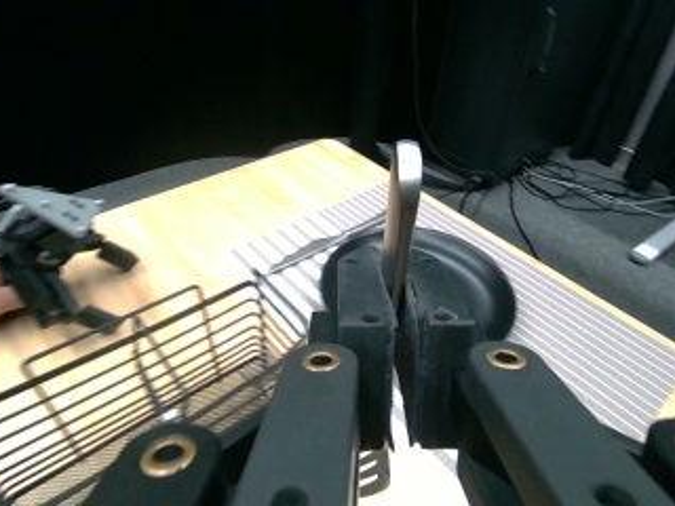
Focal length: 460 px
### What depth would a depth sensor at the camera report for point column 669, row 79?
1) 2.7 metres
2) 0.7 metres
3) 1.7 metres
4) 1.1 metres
3

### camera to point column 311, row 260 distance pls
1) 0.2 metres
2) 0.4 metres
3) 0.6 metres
3

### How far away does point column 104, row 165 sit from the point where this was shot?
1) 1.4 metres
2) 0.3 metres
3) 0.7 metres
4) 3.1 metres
1

